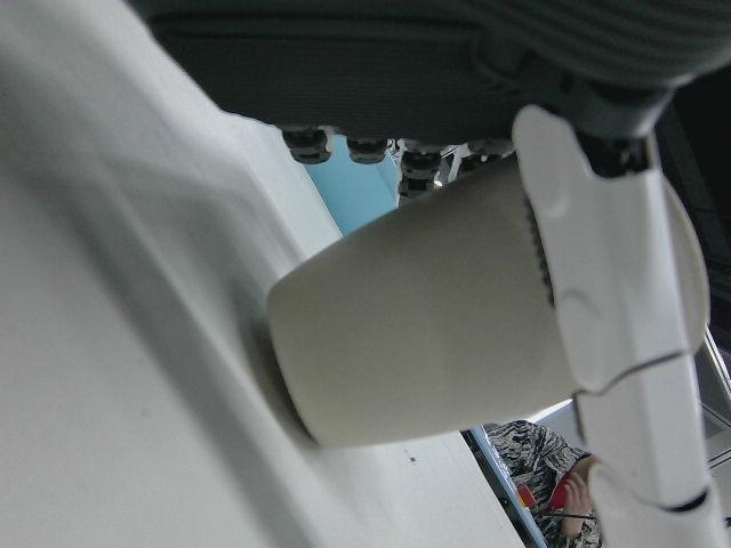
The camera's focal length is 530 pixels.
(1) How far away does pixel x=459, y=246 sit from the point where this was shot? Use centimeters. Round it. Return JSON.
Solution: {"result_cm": 12}
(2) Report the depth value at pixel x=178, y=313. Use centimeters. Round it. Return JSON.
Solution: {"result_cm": 12}
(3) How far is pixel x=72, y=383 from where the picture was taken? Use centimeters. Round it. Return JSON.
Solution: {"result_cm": 8}
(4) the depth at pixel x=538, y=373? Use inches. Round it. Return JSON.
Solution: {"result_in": 5}
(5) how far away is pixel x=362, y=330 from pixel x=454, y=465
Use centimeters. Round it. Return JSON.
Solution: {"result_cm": 34}
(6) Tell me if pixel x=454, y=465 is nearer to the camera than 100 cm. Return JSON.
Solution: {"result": true}
